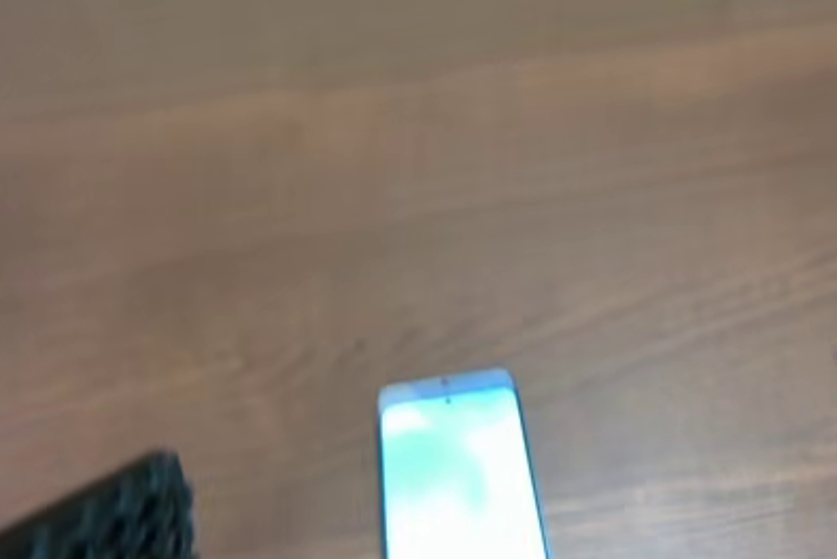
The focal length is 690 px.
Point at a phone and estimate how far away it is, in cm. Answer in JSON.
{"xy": [468, 551], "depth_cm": 32.1}
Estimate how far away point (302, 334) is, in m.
0.41
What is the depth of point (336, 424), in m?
0.37
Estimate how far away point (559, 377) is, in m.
0.39
